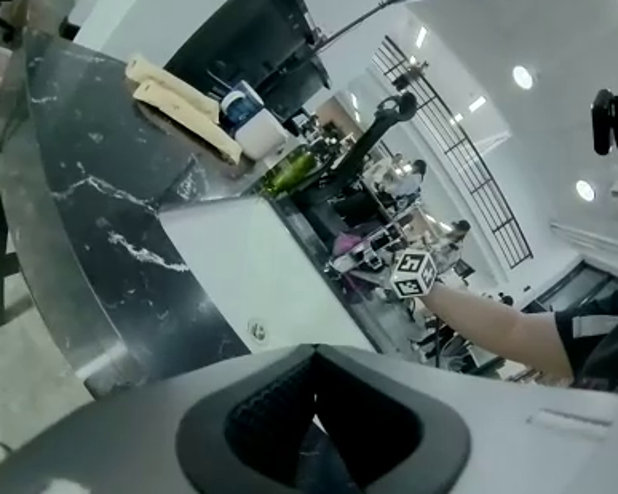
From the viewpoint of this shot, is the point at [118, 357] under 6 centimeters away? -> nope
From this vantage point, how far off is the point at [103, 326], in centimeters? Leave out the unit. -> 12.3
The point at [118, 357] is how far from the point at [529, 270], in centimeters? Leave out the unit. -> 728.4
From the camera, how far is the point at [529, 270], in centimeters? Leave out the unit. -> 475.9
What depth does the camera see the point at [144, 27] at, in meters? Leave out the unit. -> 0.444
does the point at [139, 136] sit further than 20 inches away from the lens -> nope
